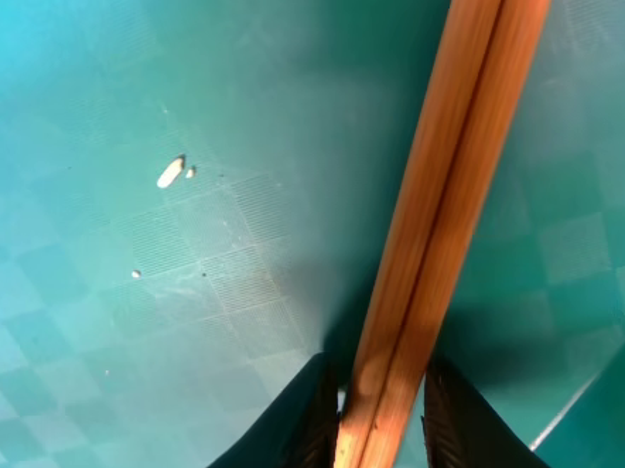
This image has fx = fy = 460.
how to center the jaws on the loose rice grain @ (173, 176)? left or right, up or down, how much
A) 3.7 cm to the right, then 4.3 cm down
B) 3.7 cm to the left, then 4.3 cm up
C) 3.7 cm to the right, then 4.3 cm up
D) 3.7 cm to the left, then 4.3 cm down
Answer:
B
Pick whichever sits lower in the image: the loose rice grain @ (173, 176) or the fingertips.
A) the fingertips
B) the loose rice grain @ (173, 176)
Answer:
A
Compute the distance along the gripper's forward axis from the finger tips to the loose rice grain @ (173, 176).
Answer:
0.7 cm
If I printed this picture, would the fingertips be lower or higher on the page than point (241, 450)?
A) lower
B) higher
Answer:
B
